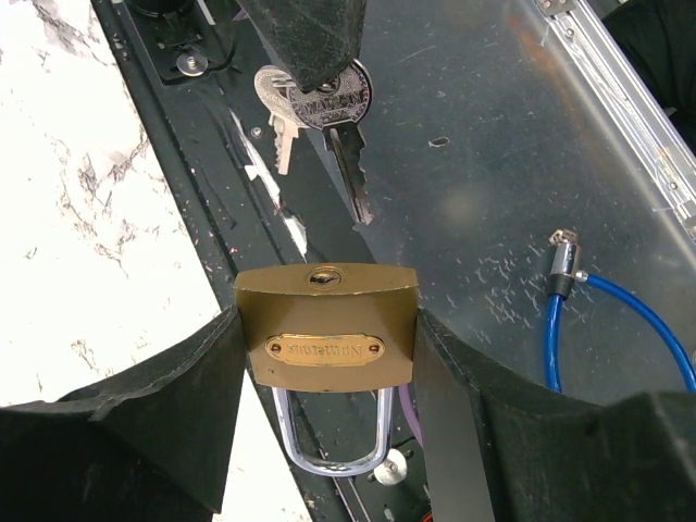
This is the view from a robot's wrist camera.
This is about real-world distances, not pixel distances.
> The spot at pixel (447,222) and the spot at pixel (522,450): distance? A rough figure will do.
About 16 inches.
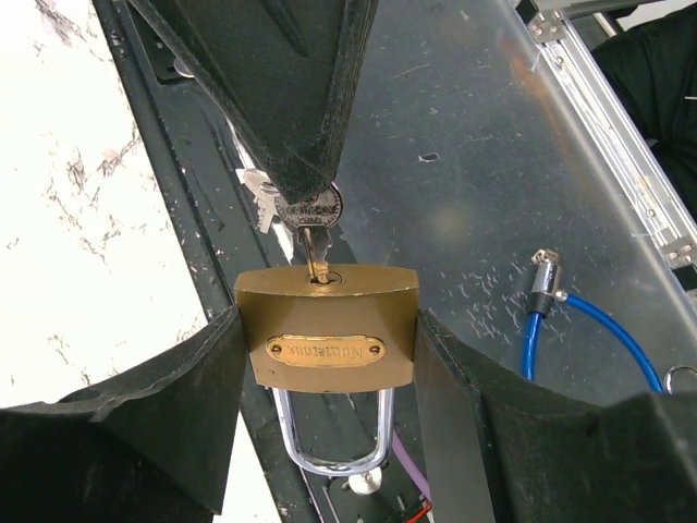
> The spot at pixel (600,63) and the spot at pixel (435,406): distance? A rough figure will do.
About 36 inches.
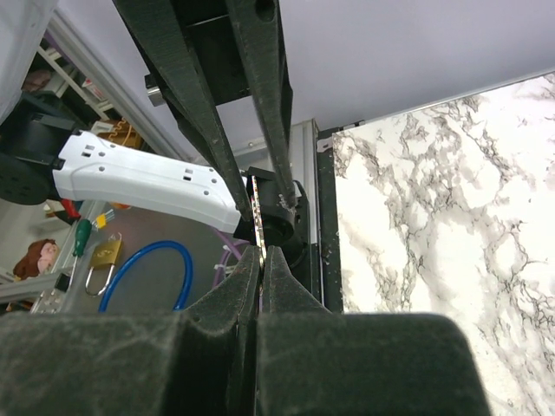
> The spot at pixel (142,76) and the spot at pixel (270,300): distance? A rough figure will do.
About 24 inches.
